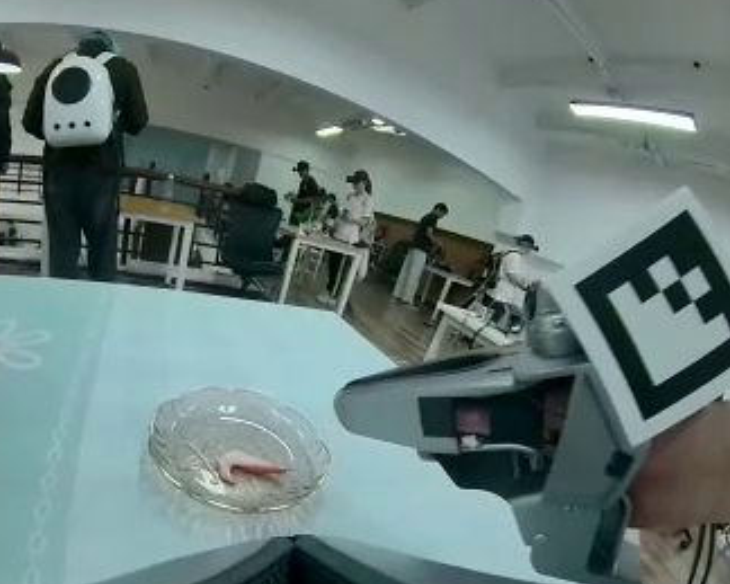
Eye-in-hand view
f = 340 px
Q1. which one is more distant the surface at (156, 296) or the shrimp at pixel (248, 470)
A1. Looks like the surface at (156, 296).

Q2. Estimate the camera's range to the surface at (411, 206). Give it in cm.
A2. Somewhere near 577.6 cm.

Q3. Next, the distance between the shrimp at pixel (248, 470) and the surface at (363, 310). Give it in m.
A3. ~3.935 m

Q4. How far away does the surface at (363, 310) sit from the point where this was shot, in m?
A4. It's 4.172 m away.

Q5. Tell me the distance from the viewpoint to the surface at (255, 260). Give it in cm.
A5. 285.2 cm.

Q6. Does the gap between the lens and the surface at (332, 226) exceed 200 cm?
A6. Yes

